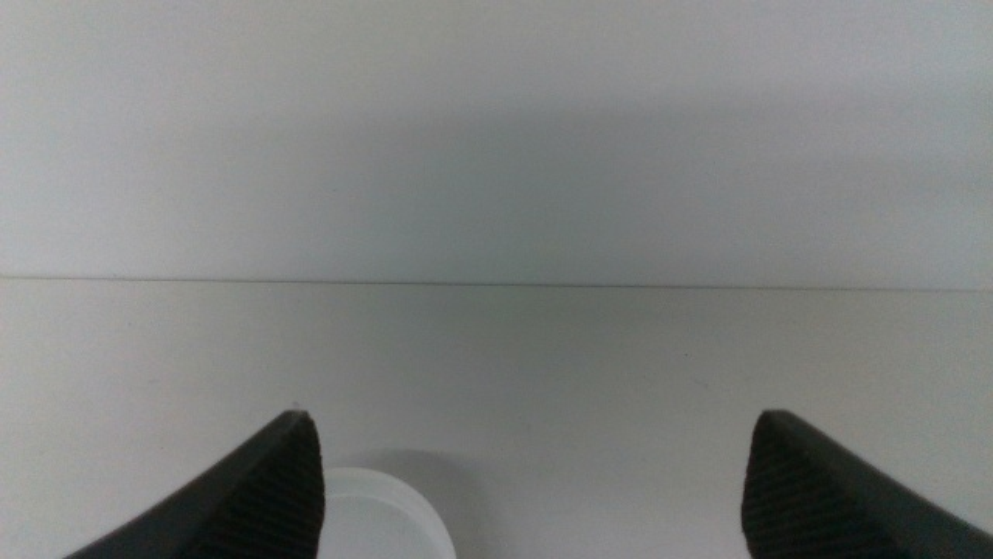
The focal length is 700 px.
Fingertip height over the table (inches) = 13.6
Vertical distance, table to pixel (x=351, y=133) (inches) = 6.6
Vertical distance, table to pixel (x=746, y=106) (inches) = 6.8
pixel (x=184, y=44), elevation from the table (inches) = 10.0
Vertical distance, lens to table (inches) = 17.8
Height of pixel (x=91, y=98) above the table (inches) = 8.5
